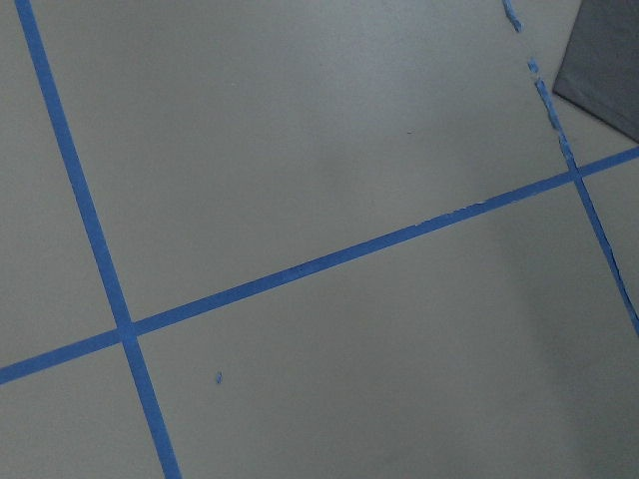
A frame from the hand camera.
which is deeper the point at (158,270) or the point at (348,98)
1: the point at (348,98)
2: the point at (158,270)
1

which is deeper the point at (499,236) or the point at (197,426)
1: the point at (197,426)
2: the point at (499,236)
2

From this vantage point, how far off is the point at (422,296)?
1: 14.8 in
2: 60.9 in
3: 30.0 in
1

how far away is the point at (240,213) from the camera in this shot
1: 7.9 in
2: 24.8 in
3: 4.4 in
4: 14.0 in
4

Find the distance between the point at (348,98) and the point at (158,270).
1: 4.0 in
2: 8.1 in
2

